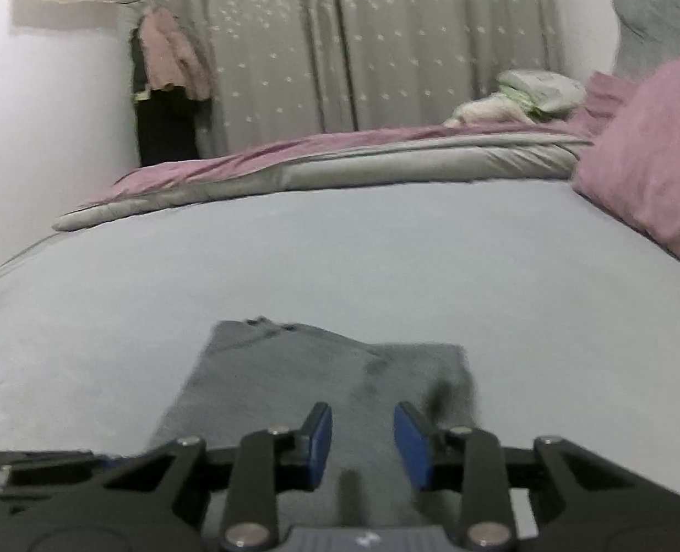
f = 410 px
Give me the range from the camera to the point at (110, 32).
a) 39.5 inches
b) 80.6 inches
b) 80.6 inches

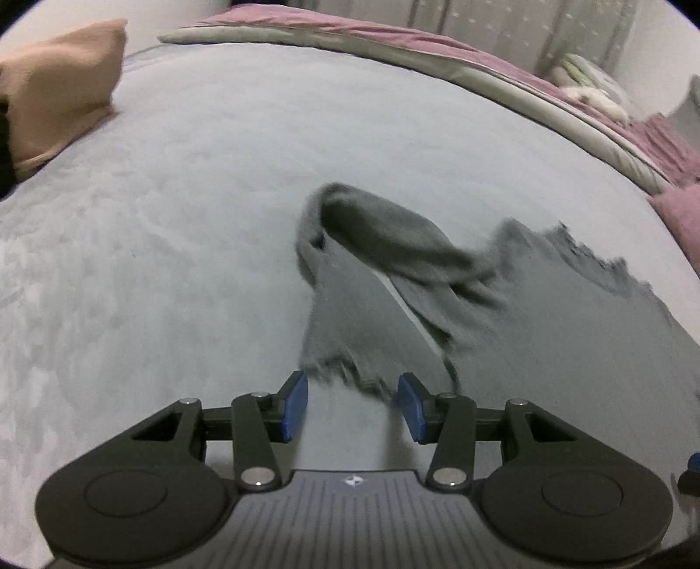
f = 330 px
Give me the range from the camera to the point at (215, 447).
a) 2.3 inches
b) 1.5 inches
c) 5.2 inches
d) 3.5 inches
c) 5.2 inches

